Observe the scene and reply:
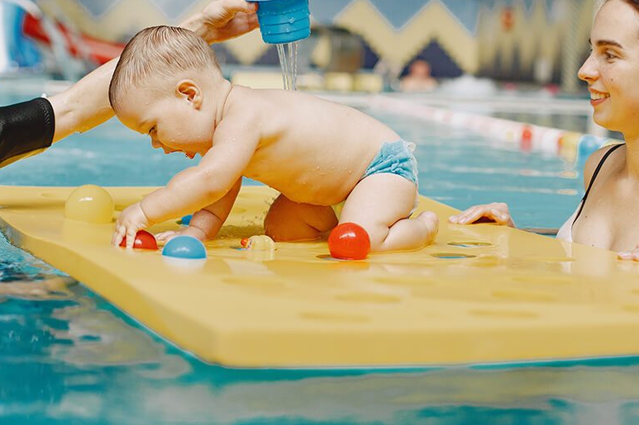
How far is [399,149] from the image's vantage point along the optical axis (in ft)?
8.99

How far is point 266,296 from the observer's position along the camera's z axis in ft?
5.94

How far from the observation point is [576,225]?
291 centimetres

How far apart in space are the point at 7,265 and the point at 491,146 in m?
5.34

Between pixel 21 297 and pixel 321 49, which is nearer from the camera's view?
pixel 21 297

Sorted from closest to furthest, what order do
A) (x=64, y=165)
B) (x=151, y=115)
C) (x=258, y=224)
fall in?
(x=151, y=115)
(x=258, y=224)
(x=64, y=165)

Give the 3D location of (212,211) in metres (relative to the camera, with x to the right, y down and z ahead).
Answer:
(-0.28, 0.00, 2.75)

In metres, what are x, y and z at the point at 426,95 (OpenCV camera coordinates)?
(1.58, -1.73, 15.18)

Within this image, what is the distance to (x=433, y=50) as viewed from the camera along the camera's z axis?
21.8 metres

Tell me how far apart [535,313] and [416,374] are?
0.23m

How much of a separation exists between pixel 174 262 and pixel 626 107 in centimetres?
116

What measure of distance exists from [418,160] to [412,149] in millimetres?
3596

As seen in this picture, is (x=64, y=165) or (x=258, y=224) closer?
(x=258, y=224)

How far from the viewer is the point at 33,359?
1.71m

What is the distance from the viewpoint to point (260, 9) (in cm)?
287

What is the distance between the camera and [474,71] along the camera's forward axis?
22.2m

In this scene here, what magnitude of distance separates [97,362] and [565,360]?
0.78 meters

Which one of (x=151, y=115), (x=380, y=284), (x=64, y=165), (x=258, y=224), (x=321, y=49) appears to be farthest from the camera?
(x=321, y=49)

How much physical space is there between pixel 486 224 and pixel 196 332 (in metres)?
1.73

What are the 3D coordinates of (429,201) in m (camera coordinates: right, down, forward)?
(0.39, -0.04, 3.64)

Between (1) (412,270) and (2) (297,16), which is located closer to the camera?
(1) (412,270)

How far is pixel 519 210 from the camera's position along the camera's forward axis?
14.0 feet

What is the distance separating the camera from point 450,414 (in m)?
1.52
